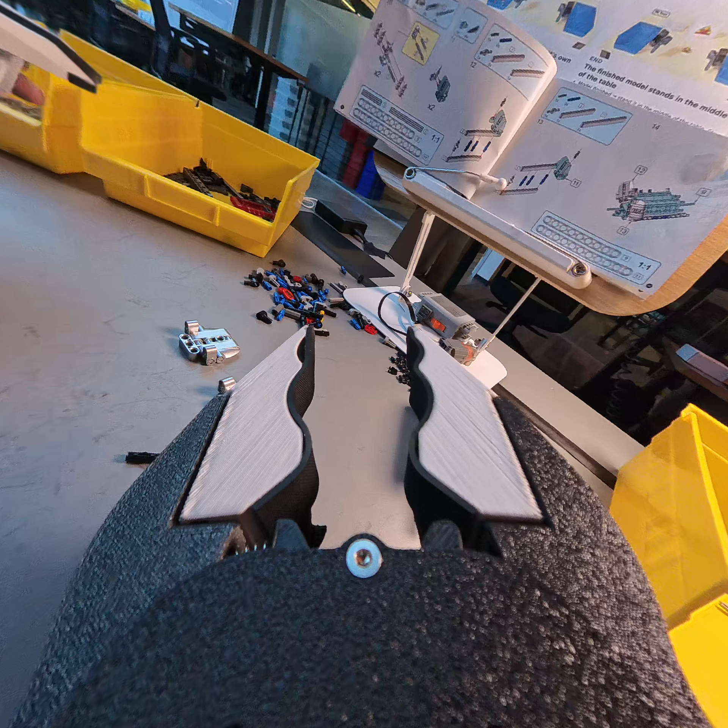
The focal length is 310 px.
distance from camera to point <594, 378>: 66.8 inches
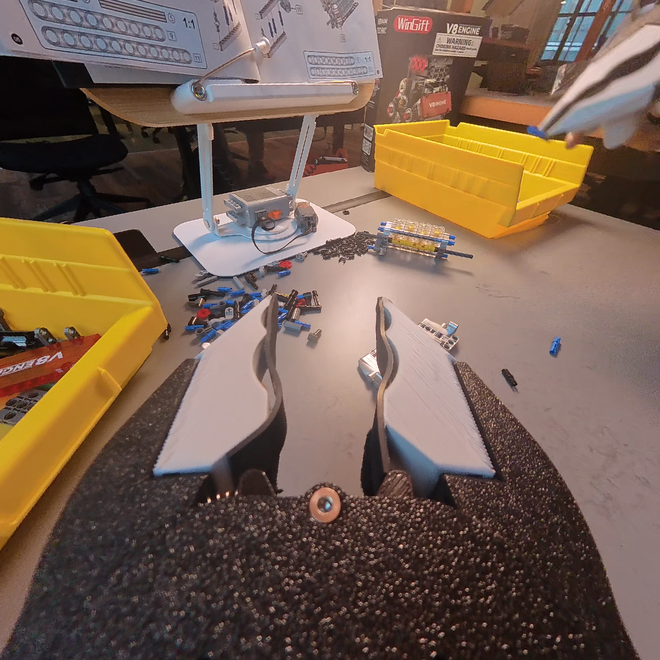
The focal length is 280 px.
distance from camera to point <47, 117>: 57.9 inches
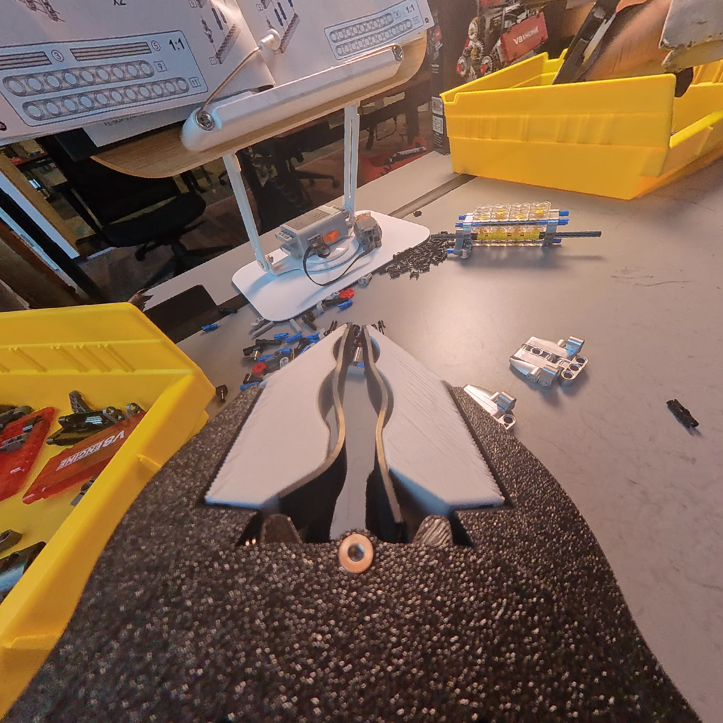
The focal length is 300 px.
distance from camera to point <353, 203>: 15.7 inches
